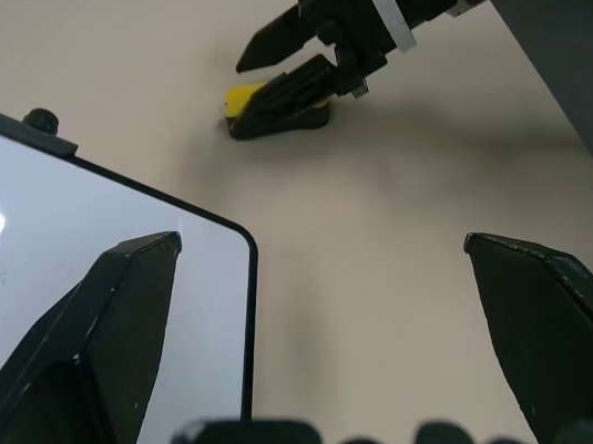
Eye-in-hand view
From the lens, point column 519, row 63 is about 12.7 inches away.
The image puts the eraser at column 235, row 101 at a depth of 11.6 inches.
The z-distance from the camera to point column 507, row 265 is 3.4 inches.
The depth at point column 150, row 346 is 3.2 inches.
